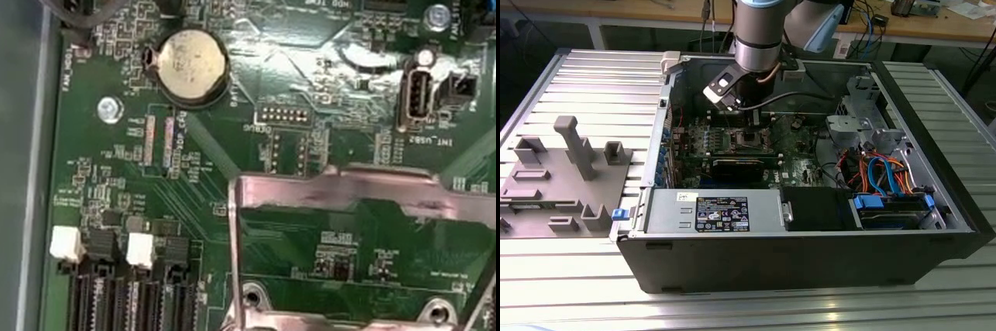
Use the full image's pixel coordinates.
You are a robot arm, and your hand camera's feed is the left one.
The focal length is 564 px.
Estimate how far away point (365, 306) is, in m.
0.167
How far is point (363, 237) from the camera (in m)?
0.167
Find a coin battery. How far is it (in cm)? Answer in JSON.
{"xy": [193, 63], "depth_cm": 16.1}
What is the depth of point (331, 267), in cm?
16.7
